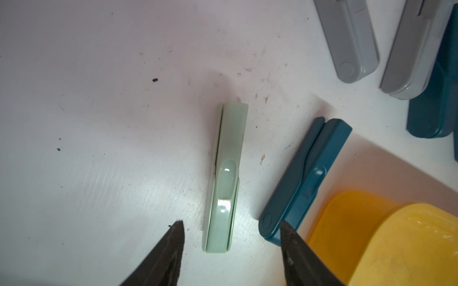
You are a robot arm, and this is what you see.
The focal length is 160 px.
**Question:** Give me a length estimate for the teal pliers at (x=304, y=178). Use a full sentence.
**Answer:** At full length, the teal pliers at (x=304, y=178) measure close to 13.8 centimetres.

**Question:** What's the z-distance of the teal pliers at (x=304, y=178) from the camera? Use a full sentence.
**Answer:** The photo places the teal pliers at (x=304, y=178) at a depth of 16.4 centimetres.

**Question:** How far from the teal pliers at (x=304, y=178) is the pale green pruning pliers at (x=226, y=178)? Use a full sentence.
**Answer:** Taking depth into account, the pale green pruning pliers at (x=226, y=178) and the teal pliers at (x=304, y=178) are 8.0 centimetres apart.

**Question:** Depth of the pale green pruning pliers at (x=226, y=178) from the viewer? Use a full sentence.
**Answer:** In camera coordinates, the pale green pruning pliers at (x=226, y=178) has a depth of 15.3 centimetres.

